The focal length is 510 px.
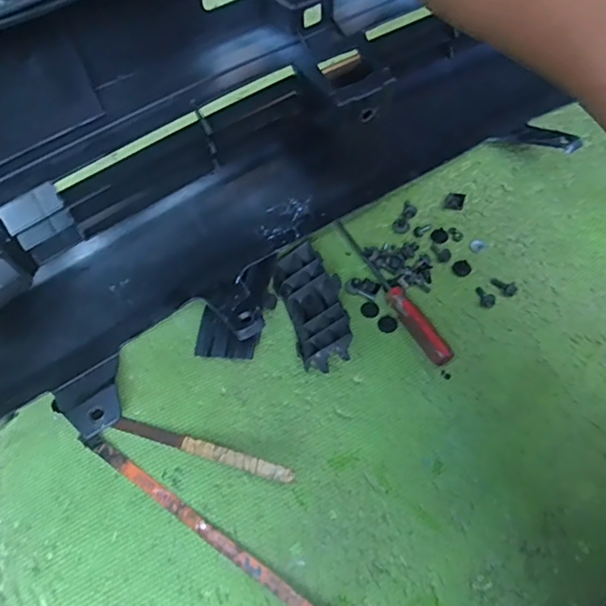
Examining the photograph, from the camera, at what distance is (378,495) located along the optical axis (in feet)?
1.493

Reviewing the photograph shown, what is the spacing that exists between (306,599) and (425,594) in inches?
3.92

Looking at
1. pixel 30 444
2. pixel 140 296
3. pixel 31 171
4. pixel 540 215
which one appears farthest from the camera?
pixel 540 215

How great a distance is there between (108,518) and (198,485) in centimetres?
7.7

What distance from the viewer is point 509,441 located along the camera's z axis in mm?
485

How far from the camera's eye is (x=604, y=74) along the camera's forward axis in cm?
20.7

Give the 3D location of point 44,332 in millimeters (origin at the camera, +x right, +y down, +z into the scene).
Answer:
(-267, 31, 530)

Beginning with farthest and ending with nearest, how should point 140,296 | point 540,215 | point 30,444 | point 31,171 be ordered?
point 540,215
point 140,296
point 30,444
point 31,171

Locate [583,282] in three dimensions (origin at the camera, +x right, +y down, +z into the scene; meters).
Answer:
(0.302, -0.022, 0.551)

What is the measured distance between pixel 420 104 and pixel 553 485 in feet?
1.400

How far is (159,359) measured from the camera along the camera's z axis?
512 mm

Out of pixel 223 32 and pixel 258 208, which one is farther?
pixel 258 208

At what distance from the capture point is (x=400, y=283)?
563mm

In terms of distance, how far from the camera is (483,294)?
55.1 centimetres

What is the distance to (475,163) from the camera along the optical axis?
0.636m

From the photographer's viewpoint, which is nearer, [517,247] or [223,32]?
[223,32]

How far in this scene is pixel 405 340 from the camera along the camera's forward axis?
532 millimetres

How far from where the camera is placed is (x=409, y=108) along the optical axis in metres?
0.598

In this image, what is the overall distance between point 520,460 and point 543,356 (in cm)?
10.9

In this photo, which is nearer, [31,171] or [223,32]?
[31,171]

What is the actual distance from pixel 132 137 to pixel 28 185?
0.315 feet

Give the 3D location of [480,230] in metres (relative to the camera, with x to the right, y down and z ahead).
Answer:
(0.206, -0.084, 0.595)

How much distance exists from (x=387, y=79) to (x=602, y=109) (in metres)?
0.299
